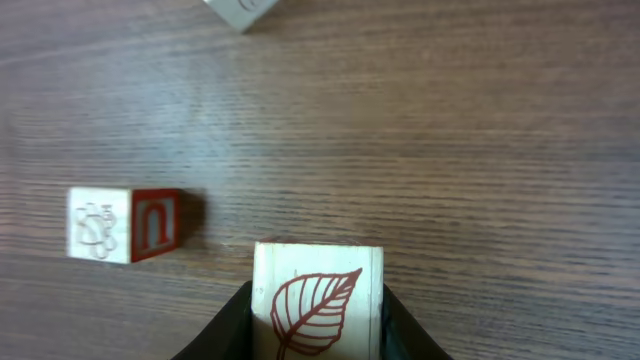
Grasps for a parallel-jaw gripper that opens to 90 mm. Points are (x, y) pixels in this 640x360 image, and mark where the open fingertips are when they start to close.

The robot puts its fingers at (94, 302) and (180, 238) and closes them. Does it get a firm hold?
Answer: No

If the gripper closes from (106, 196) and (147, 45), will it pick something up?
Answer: No

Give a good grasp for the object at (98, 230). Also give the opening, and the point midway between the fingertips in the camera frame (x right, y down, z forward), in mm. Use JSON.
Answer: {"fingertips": [[127, 283], [164, 149]], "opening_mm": 67, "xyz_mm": [-80, 18, 151]}

